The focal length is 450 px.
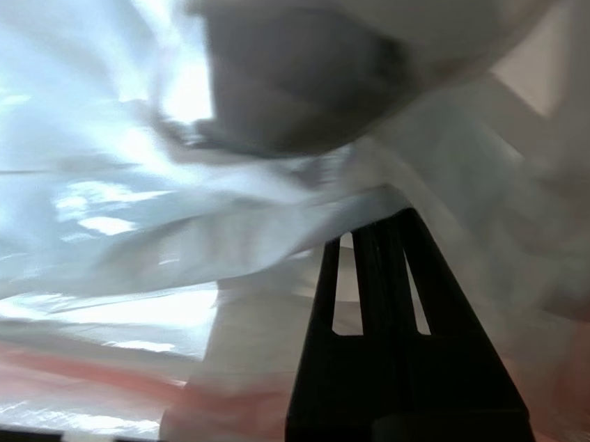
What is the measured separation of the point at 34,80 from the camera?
11.8 cm

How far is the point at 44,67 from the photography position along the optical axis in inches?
4.56

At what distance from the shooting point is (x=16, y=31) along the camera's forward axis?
0.11 m

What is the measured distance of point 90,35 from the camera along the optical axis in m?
0.11

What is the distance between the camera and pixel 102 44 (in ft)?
0.37

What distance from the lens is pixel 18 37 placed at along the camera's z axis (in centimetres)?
11.4

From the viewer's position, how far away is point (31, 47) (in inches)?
4.50
